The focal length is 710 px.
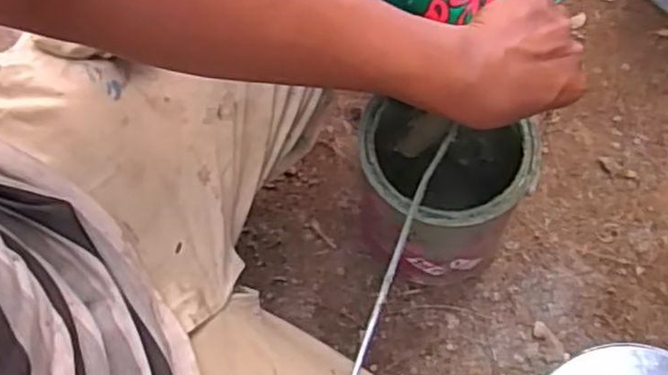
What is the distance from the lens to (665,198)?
2.680ft

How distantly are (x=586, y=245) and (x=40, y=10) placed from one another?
64.6 centimetres

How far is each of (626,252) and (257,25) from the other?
584 mm

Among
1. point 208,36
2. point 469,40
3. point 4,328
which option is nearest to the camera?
point 4,328

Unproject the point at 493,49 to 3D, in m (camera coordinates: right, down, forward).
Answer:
(0.103, -0.089, 0.456)

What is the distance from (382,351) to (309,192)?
0.203 meters

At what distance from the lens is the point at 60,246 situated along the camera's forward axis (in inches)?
17.38

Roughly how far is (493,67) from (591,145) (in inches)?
17.66

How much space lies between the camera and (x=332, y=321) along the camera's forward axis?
0.776 meters

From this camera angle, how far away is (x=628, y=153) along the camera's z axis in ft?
2.760

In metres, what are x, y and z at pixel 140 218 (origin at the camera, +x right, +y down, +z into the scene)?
(-0.129, 0.021, 0.488)

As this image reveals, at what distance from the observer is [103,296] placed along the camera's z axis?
44.0cm

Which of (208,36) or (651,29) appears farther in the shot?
(651,29)

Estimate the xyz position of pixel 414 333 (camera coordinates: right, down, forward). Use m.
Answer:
(0.088, 0.160, 0.772)

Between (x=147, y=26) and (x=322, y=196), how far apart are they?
0.496 meters

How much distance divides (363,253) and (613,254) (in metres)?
0.286

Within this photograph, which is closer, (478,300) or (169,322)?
(169,322)

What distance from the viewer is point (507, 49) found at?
0.458m

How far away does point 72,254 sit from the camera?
1.444 feet

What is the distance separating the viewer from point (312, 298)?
2.588 feet

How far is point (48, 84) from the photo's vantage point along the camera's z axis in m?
0.487

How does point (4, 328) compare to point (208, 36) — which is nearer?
point (4, 328)

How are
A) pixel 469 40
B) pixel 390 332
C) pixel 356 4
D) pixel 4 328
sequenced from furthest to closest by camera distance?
pixel 390 332 > pixel 469 40 > pixel 356 4 > pixel 4 328
